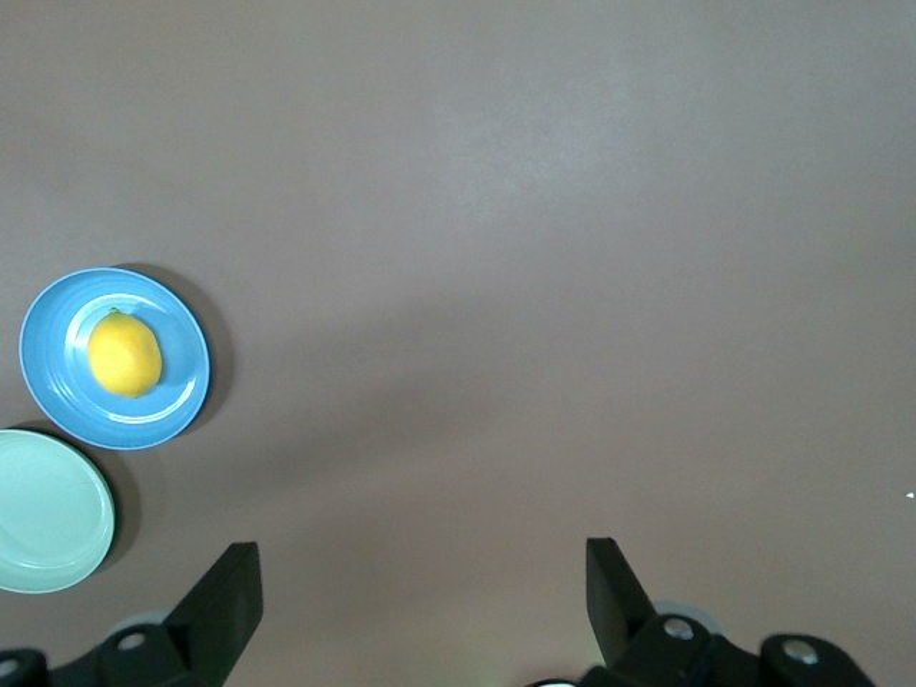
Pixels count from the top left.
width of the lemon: 3.1 inches
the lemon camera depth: 21.6 inches
